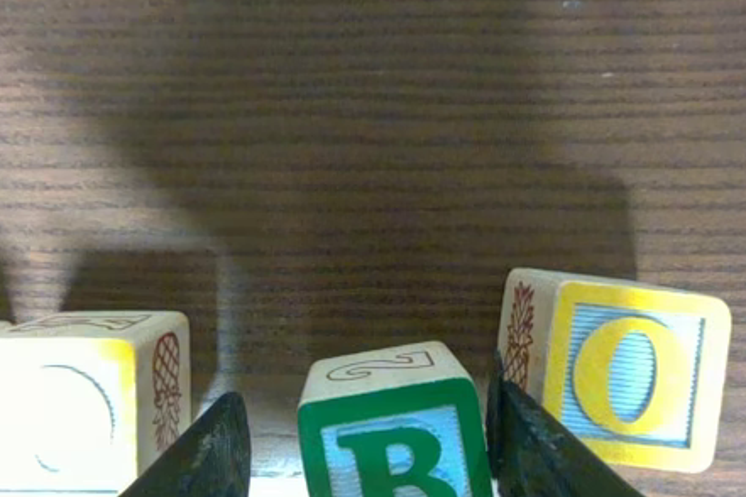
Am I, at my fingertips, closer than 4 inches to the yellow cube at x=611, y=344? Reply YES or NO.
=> YES
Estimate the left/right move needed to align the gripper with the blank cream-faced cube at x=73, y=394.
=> left 47 millimetres
